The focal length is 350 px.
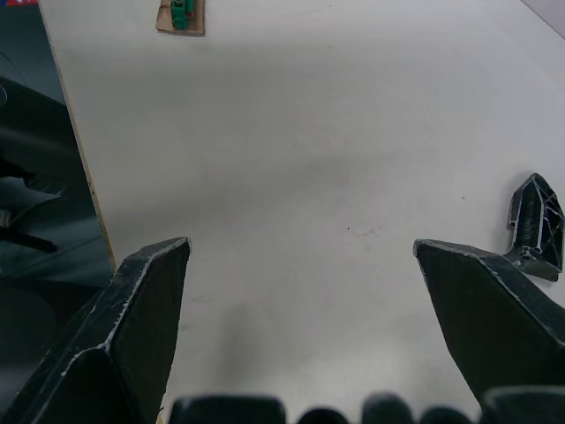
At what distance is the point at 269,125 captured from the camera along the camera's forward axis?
7.46 inches

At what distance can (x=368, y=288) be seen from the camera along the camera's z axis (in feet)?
0.501

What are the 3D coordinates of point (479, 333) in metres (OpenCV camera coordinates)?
(0.044, 0.027, 0.076)

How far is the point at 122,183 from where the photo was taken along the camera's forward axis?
16.2cm

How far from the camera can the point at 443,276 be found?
0.090 m

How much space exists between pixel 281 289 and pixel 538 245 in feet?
0.410

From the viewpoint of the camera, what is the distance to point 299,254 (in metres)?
0.157

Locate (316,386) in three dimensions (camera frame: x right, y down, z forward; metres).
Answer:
(0.014, 0.067, 0.132)

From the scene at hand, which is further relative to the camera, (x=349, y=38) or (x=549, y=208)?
(x=349, y=38)

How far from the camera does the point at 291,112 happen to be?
0.643 feet

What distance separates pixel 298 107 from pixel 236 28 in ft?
0.255

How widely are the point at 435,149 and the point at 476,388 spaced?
14.8 cm

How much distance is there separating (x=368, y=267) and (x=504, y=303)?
0.092 metres

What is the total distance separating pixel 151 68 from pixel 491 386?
21.1cm

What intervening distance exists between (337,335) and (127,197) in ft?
0.368

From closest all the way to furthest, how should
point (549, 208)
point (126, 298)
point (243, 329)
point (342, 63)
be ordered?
point (126, 298)
point (243, 329)
point (549, 208)
point (342, 63)

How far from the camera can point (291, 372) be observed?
0.134 m

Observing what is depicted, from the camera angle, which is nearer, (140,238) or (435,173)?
(140,238)

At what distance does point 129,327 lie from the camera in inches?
2.44

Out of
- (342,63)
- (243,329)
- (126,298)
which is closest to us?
(126,298)

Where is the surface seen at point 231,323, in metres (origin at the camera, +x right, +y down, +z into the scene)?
(-0.020, 0.045, 0.139)

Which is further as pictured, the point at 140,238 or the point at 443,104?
the point at 443,104

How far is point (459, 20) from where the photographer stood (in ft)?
0.890
